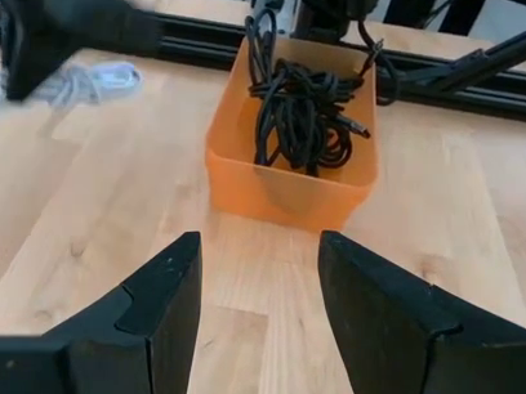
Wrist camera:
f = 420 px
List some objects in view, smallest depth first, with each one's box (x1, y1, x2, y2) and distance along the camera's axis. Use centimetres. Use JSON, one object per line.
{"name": "orange plastic bin", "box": [206, 37, 378, 232], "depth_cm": 30.6}
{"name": "black cable bundle", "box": [245, 9, 370, 176], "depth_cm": 32.6}

